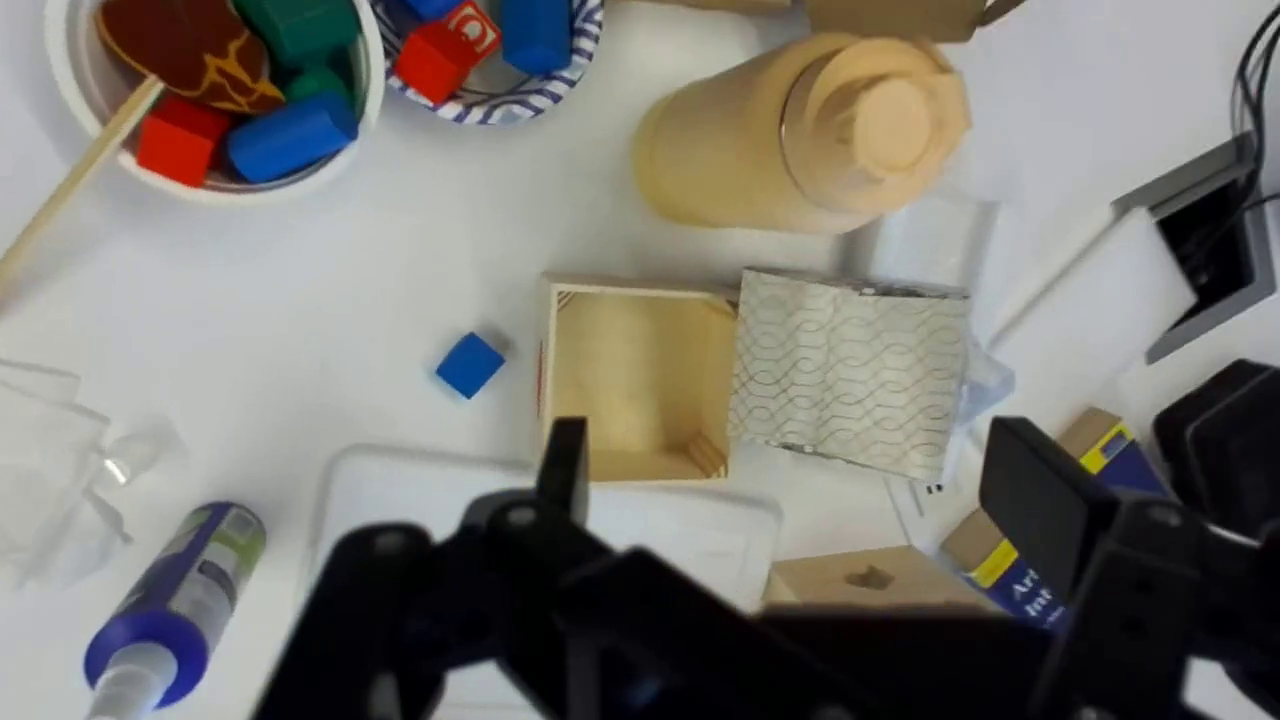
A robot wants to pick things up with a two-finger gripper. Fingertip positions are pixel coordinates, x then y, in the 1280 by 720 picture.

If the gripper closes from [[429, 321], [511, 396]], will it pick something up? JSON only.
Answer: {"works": false, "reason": "blocked"}

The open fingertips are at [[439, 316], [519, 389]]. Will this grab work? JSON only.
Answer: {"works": false, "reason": "blocked"}

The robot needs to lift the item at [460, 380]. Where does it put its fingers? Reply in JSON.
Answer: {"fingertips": [[452, 399], [484, 324]]}

